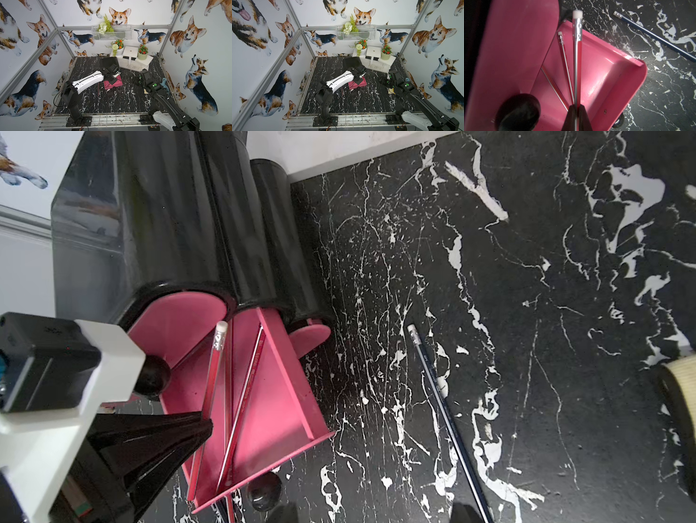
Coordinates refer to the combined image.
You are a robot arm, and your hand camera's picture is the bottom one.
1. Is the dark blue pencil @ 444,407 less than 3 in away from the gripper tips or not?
No.
